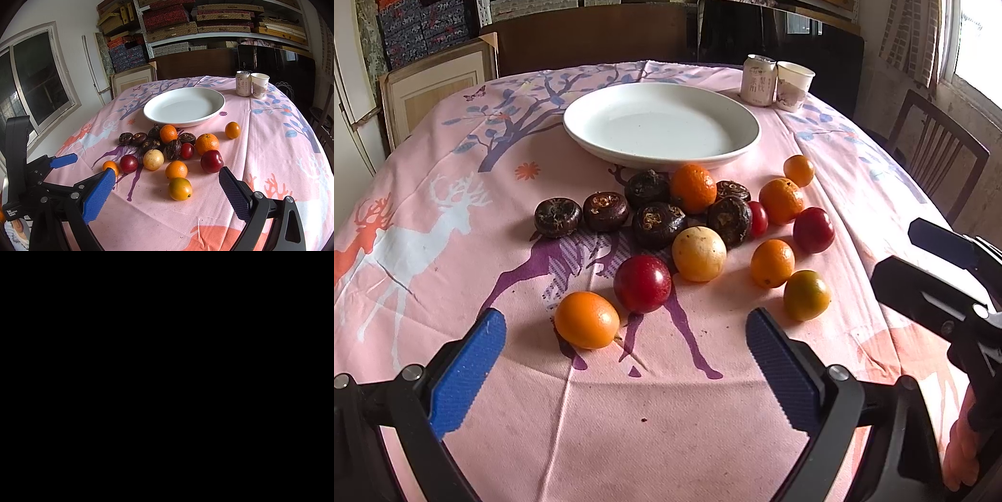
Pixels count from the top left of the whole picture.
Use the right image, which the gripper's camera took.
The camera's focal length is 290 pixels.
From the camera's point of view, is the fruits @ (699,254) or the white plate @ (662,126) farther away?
white plate
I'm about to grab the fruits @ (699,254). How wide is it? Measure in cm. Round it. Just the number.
4
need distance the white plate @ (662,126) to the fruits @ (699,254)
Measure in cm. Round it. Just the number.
25
